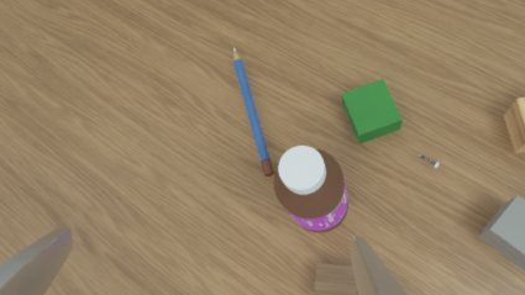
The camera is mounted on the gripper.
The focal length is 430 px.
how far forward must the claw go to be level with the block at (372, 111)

Ignoring sideways offset, the block at (372, 111) is ahead of the fingertips along the gripper's pointing direction by 23.4 centimeters.

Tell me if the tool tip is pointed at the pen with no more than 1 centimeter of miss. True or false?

False

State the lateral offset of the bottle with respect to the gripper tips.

The lateral move that lines the hand up with the bottle is 4.6 centimeters to the right.

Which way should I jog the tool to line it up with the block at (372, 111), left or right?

Measured against the claw, the block at (372, 111) lies right.

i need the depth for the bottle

Seen from the camera, the bottle lies at a depth of 28.0 centimeters.

